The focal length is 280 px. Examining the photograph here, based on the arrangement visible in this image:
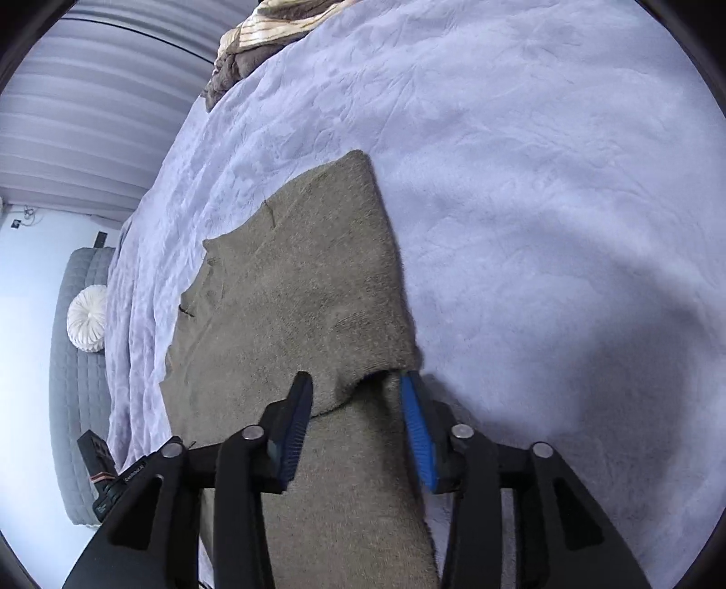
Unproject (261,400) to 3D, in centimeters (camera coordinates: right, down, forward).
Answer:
(-6.2, 6.1, 16.5)

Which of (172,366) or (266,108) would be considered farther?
(172,366)

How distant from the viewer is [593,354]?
67 millimetres

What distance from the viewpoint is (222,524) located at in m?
0.040

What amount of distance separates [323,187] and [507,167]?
0.105 meters

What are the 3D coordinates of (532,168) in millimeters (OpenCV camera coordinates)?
(65, -51, 81)

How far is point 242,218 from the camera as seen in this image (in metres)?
0.220

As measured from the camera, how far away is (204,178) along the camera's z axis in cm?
30.9

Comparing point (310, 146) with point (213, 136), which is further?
point (213, 136)

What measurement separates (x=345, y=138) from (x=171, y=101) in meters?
1.556

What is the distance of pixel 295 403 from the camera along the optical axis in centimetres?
9.1

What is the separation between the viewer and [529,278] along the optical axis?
0.085m

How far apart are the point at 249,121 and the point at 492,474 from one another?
34.1 centimetres

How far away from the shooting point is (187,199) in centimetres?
34.8

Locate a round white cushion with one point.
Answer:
(86, 324)

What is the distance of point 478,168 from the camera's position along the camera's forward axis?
9.6 cm

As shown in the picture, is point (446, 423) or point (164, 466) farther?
point (446, 423)

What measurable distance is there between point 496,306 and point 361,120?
0.427 ft
